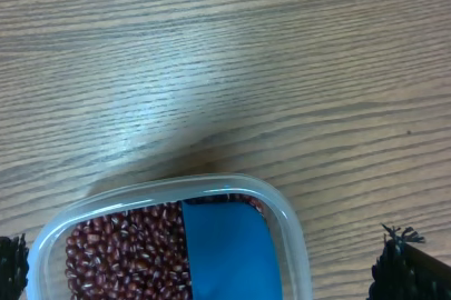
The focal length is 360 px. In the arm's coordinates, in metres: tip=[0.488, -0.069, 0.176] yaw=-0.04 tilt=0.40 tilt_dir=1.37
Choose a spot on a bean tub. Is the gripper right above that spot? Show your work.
Bean tub: pixel (43, 247)
Spot straight below the gripper: (192, 179)
Offset right in the picture ≈ -0.083 m
Offset up in the picture ≈ -0.036 m
Picture right, in the arm's axes = (cos(yaw), sin(yaw)) = (cos(-0.04), sin(-0.04)) = (0.999, -0.040)
Picture up, in the arm's axes = (-sin(yaw), cos(yaw)) = (0.040, 0.999)
Move = offset right × picture right + offset up × picture up = -0.083 × (0.999, -0.040) + (-0.036) × (0.040, 0.999) = (-0.084, -0.033) m
Goal = tip + move = (0.488, -0.069) + (-0.084, -0.033) = (0.404, -0.102) m
Distance to move = √((-0.084)² + (-0.033)²) = 0.090 m
Lined up (within 0.02 m)? 0.090 ≥ 0.02, so no
